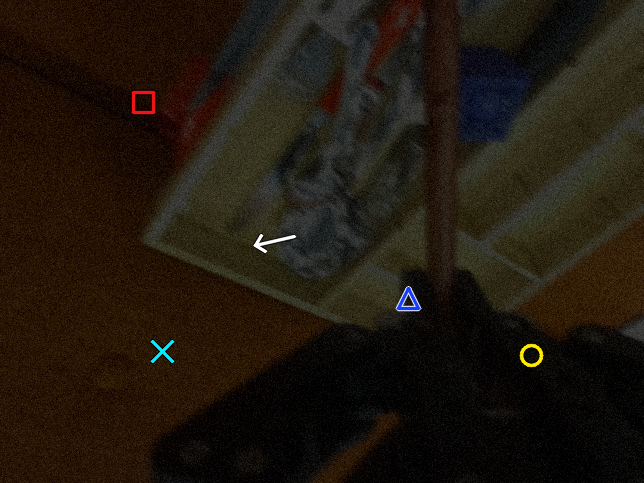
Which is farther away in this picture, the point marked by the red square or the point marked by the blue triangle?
the point marked by the red square
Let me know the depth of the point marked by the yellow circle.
11 centimeters
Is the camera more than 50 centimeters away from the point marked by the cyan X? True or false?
false
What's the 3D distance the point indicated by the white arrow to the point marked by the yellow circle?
32 centimeters
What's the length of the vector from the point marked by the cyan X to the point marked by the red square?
23 centimeters
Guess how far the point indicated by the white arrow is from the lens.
40 centimeters
